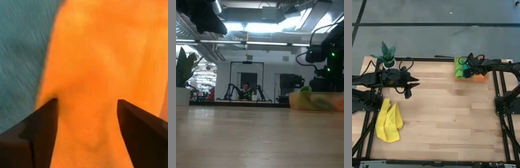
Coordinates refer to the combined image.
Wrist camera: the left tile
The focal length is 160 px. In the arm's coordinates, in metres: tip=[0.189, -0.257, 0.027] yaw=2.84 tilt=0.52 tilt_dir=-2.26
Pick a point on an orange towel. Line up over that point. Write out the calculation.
Orange towel: at (88, 139)
Spot straight below the gripper: (90, 106)
Error right in the image ≈ -0.005 m
Error up in the image ≈ -0.018 m
Image right, in the arm's axes = (cos(yaw), sin(yaw)) = (cos(2.84), sin(2.84)) = (-0.955, 0.297)
Image up, in the arm's axes = (-sin(yaw), cos(yaw)) = (-0.297, -0.955)
Move = error right * image right + error up * image up = -0.005 * (-0.955, 0.297) + (-0.018) * (-0.297, -0.955) = (0.010, 0.016) m
Target = tip + move = (0.189, -0.257) + (0.010, 0.016) = (0.199, -0.241) m
Distance to move = sqrt(0.010^2 + 0.016^2) = 0.019 m
Lined up to begin with (within 0.02 m)? 0.019 < 0.02, so yes
